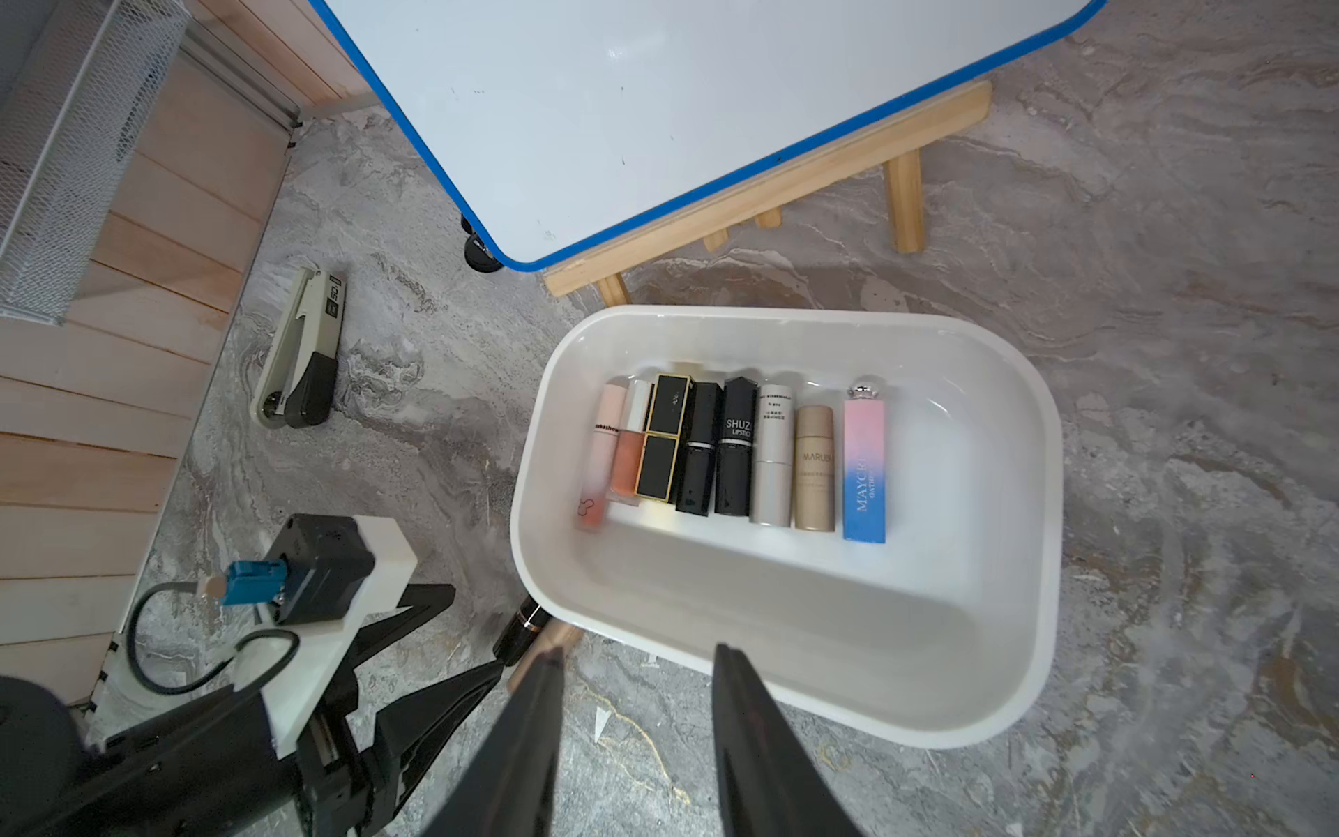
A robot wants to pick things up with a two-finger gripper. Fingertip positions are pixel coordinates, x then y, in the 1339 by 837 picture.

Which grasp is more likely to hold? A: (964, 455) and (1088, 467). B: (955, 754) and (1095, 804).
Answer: A

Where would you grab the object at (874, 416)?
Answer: [[682, 696], [690, 591]]

